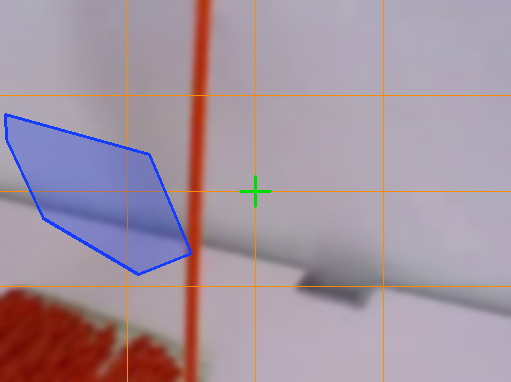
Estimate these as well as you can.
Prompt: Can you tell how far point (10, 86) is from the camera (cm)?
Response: 59.1 cm

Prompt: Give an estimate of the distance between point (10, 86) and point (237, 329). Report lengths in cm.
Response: 39.1 cm

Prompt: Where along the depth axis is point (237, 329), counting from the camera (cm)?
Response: 45.7 cm

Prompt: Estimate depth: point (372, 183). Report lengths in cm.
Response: 44.1 cm

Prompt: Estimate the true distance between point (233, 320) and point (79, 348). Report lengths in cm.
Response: 14.4 cm

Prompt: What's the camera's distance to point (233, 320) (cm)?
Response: 46.7 cm

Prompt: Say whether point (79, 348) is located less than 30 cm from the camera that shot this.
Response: No

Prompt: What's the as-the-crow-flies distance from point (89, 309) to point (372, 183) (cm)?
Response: 29.0 cm

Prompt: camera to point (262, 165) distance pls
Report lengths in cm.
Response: 48.5 cm

